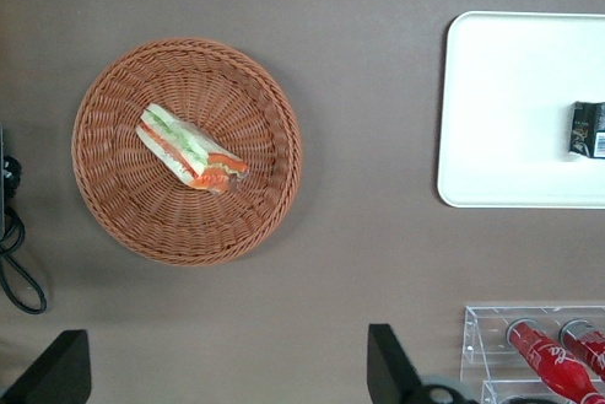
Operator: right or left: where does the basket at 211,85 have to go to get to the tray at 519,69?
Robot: right
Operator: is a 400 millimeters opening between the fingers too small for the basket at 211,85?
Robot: no
